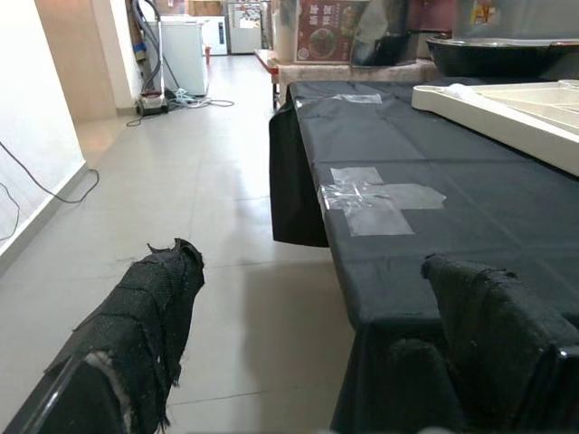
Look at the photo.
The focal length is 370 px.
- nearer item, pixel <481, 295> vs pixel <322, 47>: pixel <481, 295>
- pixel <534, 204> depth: 0.37 m
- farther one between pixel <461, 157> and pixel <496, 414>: pixel <461, 157>
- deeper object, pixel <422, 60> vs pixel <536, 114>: pixel <422, 60>
